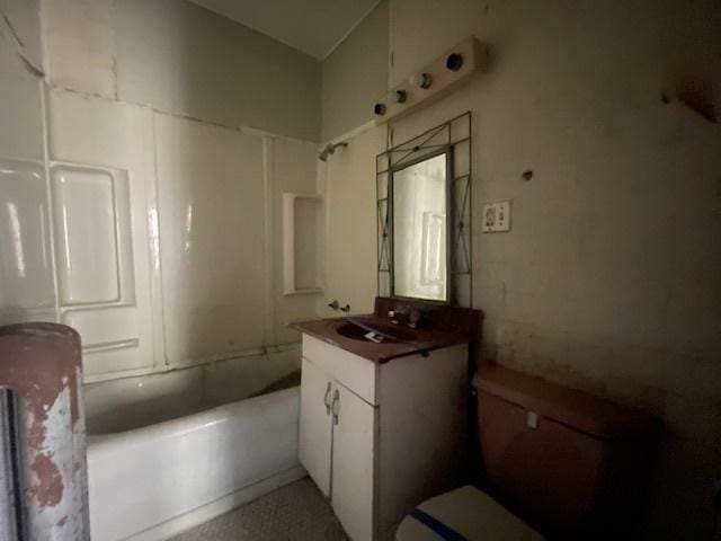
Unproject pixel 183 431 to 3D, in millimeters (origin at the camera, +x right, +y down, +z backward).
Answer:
(-693, 627, -1141)

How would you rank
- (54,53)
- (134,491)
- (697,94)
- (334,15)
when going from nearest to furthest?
(697,94)
(134,491)
(54,53)
(334,15)

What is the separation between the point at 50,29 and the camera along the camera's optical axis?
1.43m

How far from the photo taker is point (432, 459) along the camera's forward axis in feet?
3.58

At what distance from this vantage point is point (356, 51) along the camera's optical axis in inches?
74.2

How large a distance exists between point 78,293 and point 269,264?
3.38ft

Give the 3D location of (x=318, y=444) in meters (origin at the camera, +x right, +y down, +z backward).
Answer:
(-0.18, 0.75, -1.26)

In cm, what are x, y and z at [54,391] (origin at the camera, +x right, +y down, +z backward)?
(-78, 31, -74)

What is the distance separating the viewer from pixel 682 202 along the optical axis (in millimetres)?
758

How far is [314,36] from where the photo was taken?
1.98 m

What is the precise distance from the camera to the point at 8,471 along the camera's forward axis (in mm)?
708

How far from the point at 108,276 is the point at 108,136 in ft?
2.48

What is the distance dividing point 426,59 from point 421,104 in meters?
0.24

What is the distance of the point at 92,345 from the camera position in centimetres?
158

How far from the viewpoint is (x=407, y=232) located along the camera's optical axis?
1532mm

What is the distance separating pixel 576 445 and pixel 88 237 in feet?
7.38

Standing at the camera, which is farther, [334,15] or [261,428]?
[334,15]

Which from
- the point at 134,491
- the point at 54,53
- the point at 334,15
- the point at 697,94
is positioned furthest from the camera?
the point at 334,15

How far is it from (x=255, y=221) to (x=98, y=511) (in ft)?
5.19

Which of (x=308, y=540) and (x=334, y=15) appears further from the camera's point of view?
(x=334, y=15)

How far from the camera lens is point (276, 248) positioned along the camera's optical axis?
2.16m

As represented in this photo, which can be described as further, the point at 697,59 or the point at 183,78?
the point at 183,78

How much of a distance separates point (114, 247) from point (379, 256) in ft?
4.83
